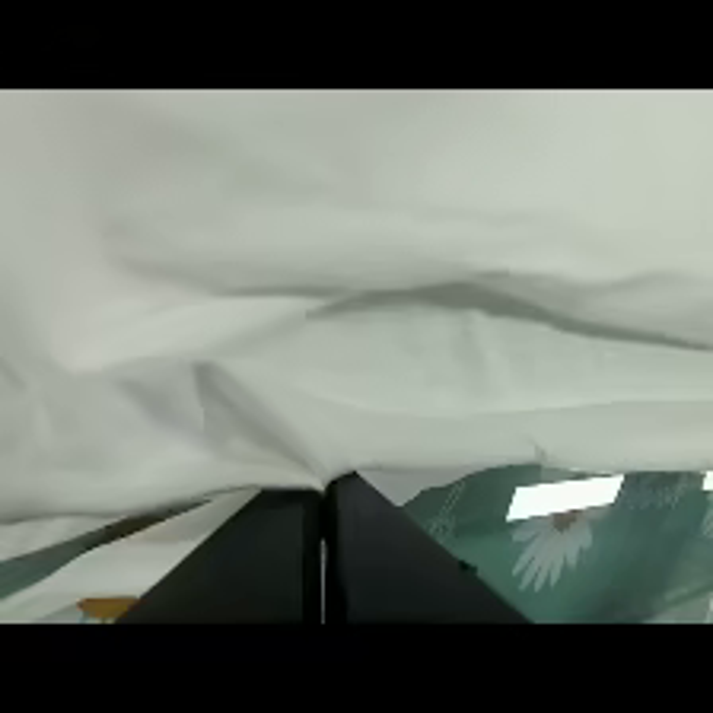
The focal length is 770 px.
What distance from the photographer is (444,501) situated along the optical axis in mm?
383

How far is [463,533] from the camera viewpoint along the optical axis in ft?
1.33

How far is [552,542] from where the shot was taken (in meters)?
0.48

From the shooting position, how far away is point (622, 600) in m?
0.60

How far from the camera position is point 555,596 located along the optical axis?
0.51m

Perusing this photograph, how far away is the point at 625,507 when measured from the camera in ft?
1.77
